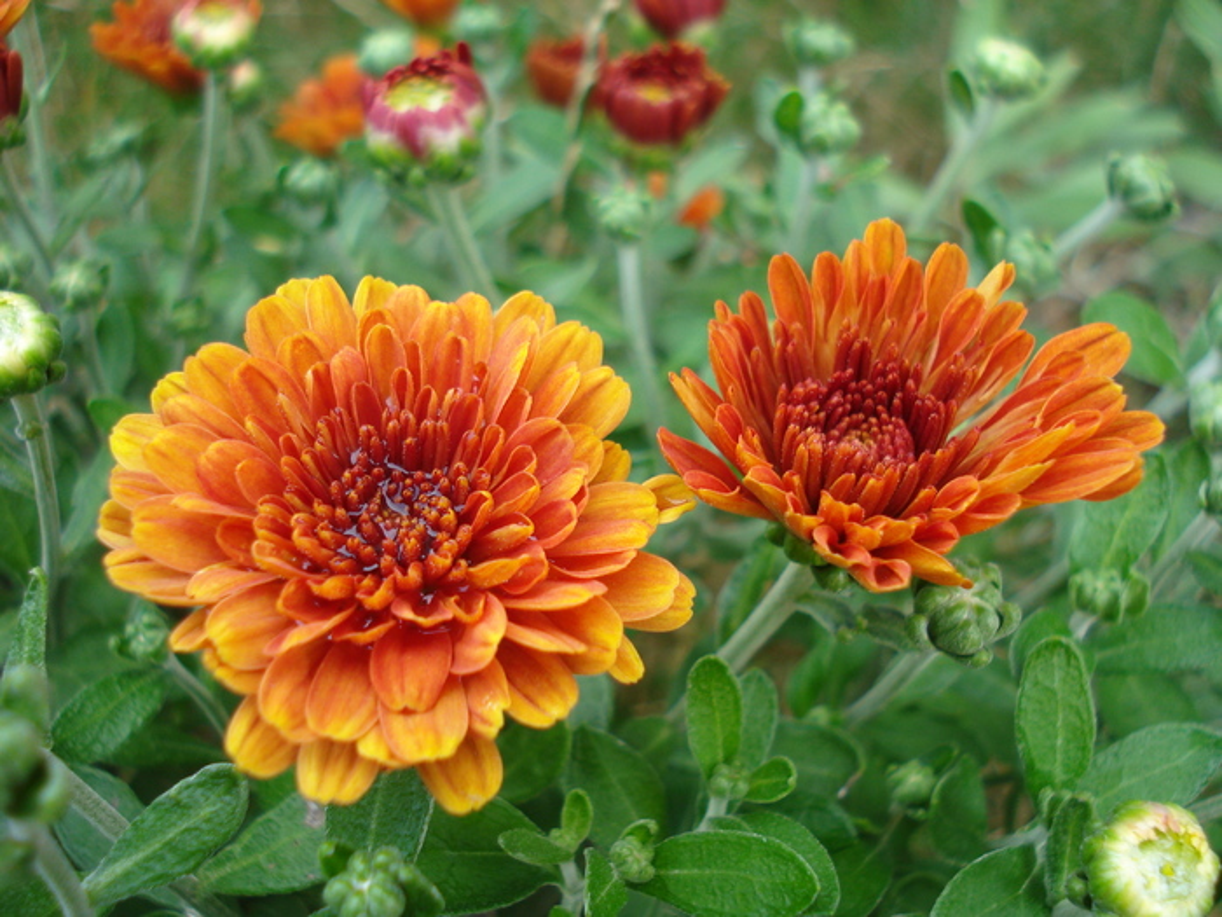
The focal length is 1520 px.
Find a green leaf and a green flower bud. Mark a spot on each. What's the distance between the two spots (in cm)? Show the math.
Green leaf: pixel (171, 835), depth ≈ 15.1 cm
Green flower bud: pixel (1151, 863), depth ≈ 14.6 cm
Difference in the image plane ≈ 9.6 cm
Depth difference = 15.1 - 14.6 = 0.5 cm
Straight-line distance = √(difference in the image plane² + depth difference²) = √(9.6² + 0.5²) = 9.6 cm
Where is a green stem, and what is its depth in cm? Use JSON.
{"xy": [201, 182], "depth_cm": 22.1}
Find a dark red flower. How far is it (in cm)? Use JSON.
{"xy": [660, 93], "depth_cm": 21.3}
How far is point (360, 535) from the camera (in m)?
0.156
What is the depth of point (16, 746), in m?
0.123
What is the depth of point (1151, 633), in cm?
18.3
